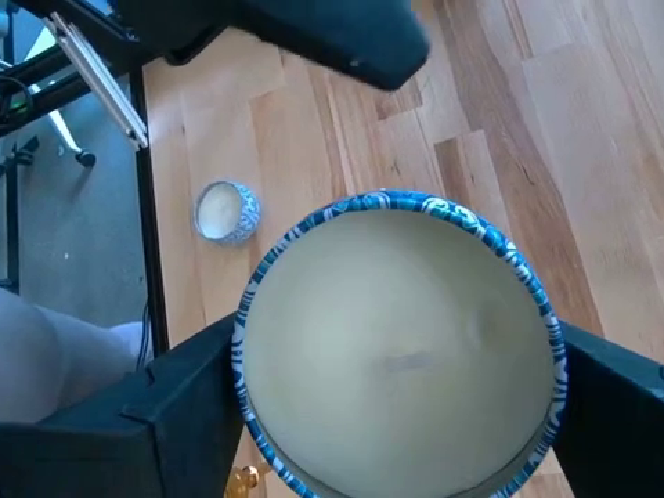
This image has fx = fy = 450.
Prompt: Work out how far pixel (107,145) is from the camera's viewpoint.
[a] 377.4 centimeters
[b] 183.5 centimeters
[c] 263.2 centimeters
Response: b

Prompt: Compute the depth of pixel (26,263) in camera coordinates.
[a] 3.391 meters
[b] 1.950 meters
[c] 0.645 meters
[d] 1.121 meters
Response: b

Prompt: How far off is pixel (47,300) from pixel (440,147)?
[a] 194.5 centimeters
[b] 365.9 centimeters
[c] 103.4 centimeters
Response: a

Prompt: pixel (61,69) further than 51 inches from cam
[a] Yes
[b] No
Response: b

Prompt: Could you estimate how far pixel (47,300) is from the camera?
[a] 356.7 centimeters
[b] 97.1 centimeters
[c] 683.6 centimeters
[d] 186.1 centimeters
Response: d

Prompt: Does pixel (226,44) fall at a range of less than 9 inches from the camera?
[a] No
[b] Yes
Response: a

